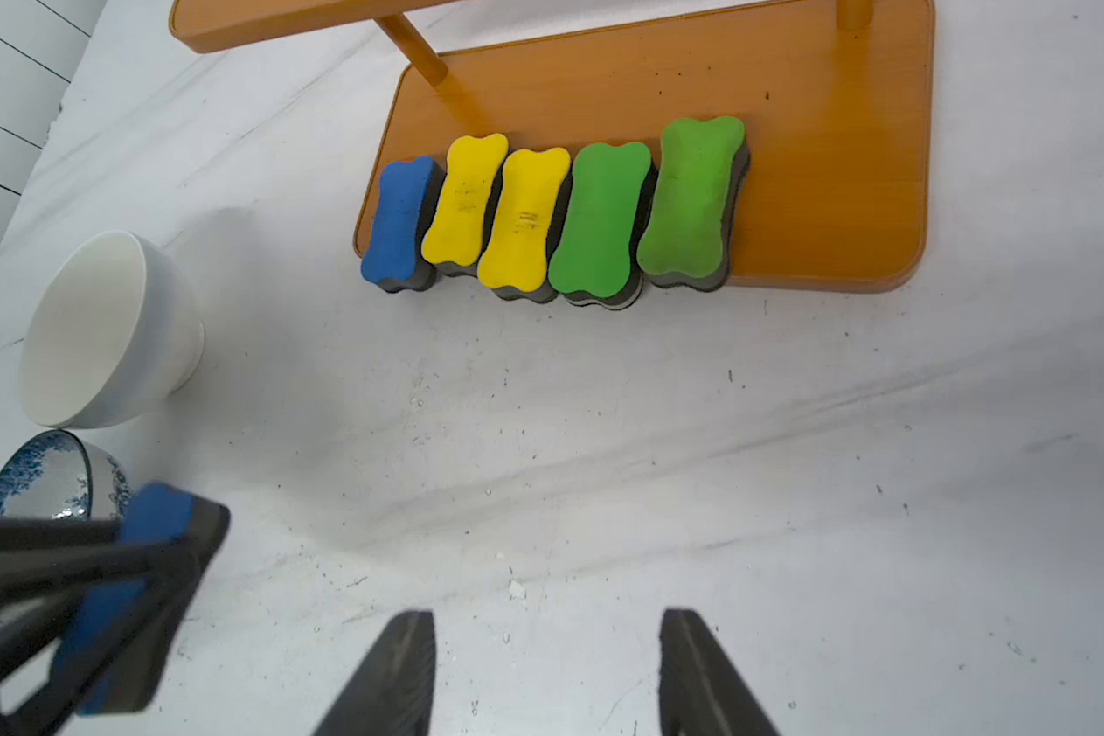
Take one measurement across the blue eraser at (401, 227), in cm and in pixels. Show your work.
Actual span ≈ 7.2 cm
Endpoints: (395, 291), (408, 161)
Span in pixels = √((408 − 395)² + (291 − 161)²) = 131 px
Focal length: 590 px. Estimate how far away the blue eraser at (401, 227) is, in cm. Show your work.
Distance from the camera = focal length × actual span / span in pixels = 590 × 7.2 / 131 = 32.4 cm
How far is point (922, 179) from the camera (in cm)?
23.6
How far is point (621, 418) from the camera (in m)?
0.266
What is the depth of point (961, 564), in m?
0.200
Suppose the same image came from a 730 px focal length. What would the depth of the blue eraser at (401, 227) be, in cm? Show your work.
Distance from the camera = focal length × actual span / span in pixels = 730 × 7.2 / 131 = 40.1 cm
